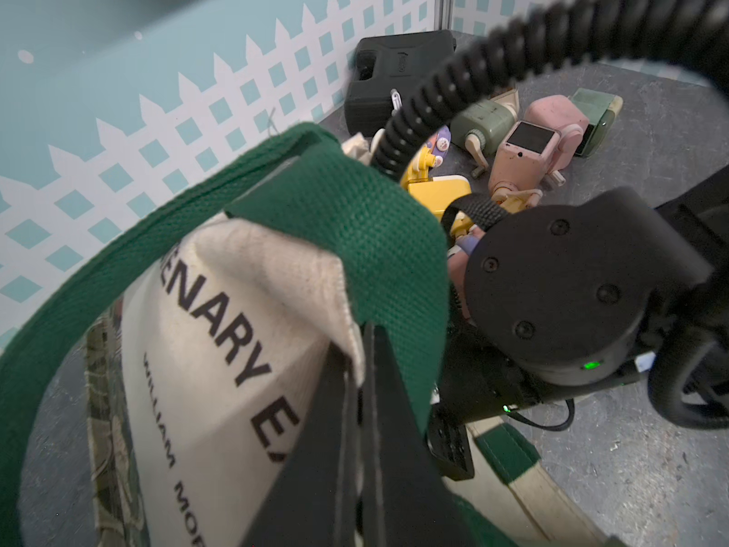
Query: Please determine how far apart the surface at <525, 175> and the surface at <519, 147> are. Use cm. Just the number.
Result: 3.6
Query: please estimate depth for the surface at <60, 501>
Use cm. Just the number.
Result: 31.4
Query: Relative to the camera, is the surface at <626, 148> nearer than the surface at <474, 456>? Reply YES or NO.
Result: NO
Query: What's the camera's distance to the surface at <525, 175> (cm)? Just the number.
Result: 43.5
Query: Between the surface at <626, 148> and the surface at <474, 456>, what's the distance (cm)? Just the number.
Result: 57.6
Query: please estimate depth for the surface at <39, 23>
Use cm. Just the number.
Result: 32.2
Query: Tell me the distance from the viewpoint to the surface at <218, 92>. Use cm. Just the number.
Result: 48.2
